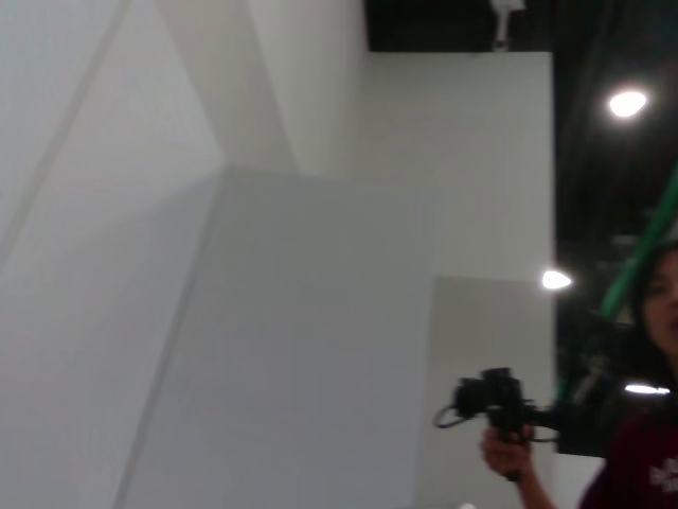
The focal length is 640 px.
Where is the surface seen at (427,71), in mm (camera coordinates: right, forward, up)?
(360, 2457, 708)

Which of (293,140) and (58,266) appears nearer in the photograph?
(58,266)

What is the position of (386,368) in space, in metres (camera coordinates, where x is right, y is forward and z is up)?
(0.079, 0.944, -0.162)

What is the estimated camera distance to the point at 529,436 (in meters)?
1.117

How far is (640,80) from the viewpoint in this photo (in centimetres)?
351.4

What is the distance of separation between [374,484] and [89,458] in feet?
1.194

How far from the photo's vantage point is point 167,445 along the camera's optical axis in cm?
89.3

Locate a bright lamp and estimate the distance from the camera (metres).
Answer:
[627,103], 3.478 metres

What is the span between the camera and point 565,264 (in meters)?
5.036

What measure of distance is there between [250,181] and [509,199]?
4.142 ft

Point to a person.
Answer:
[636,467]

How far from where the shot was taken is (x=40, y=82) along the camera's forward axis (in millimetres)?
642

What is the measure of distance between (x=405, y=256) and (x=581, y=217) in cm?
409.4

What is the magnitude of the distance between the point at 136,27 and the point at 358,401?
0.580 metres

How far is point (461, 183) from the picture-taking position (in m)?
2.180

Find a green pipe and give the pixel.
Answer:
[646, 249]

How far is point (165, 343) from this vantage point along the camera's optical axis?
0.945 meters

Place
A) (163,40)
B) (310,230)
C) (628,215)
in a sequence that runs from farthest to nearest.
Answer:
1. (628,215)
2. (310,230)
3. (163,40)

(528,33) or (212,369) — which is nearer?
(212,369)

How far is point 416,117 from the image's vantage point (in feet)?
7.691
